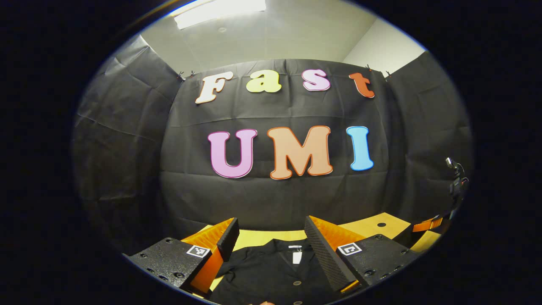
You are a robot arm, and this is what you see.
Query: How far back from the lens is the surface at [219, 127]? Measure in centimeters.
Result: 73.9 cm
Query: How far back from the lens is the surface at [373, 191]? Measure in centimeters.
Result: 57.8 cm
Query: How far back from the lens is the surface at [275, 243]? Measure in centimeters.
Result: 43.6 cm
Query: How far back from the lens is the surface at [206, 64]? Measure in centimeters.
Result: 166.2 cm
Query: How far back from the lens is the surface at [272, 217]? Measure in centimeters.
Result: 63.3 cm
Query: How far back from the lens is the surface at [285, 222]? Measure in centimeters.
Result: 62.4 cm
